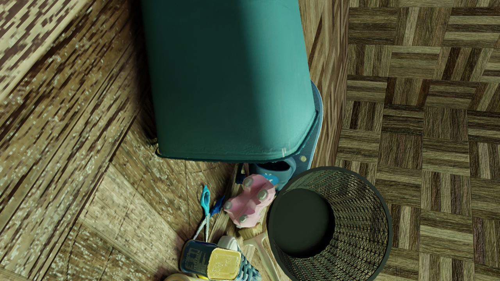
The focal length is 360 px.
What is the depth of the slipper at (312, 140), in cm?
85.6
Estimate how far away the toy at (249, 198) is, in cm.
74.4
